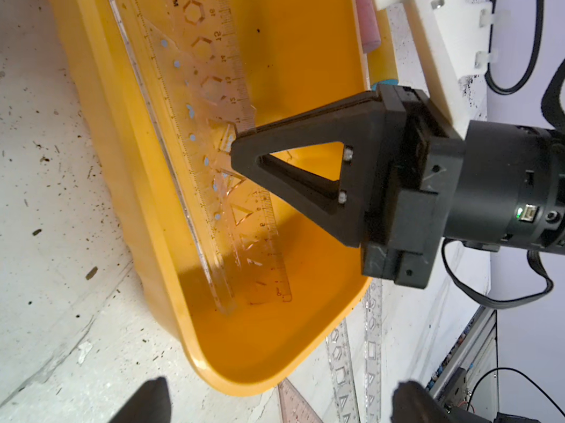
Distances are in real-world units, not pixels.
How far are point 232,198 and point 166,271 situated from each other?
103 mm

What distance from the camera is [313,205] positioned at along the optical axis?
0.606 feet

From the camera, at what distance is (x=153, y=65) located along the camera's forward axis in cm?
19.4

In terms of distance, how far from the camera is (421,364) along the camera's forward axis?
1.628ft

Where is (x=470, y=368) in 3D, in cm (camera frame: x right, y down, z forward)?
(33.0, 25.7, 64.3)

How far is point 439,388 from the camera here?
1.791 feet

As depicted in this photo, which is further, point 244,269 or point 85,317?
point 244,269

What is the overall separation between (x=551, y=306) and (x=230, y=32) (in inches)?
30.43

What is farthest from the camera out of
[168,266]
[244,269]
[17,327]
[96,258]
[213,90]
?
[244,269]

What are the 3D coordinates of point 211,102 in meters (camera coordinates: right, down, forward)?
(-0.044, -0.063, 0.220)

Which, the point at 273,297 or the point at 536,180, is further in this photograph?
the point at 273,297

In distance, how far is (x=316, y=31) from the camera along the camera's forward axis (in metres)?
0.238

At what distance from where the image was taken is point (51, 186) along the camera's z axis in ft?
0.559

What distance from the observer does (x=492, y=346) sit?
740 millimetres

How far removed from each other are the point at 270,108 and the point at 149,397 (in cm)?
20.6

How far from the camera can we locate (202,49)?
20.6 cm

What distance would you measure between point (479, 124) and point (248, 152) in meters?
0.113

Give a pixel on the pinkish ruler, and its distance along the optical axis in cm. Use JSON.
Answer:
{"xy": [204, 46], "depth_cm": 20.5}
